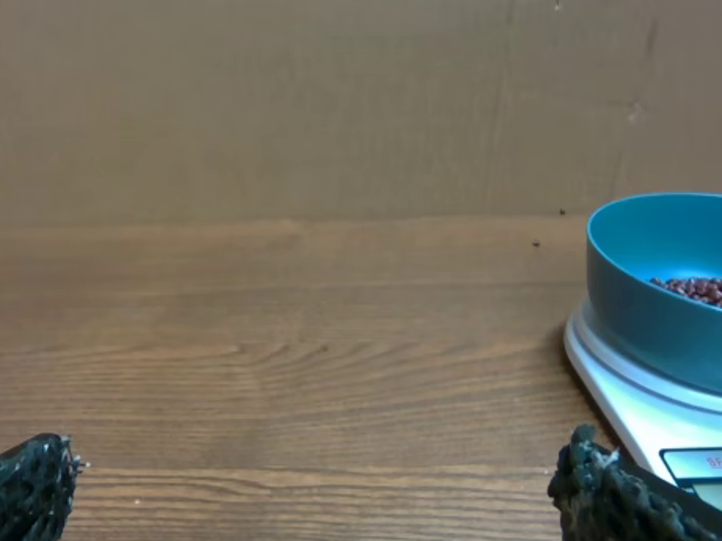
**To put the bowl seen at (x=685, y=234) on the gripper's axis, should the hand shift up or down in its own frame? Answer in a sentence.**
For pointing at the bowl seen at (x=685, y=234), the required vertical shift in the end effector's frame is down.

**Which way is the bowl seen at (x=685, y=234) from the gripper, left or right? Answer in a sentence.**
The lateral correction needed for the bowl seen at (x=685, y=234) is to the right.

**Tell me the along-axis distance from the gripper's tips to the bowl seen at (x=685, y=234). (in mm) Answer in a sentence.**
The forward distance from the fingertips along the gripper's axis to the bowl seen at (x=685, y=234) is 277 mm.

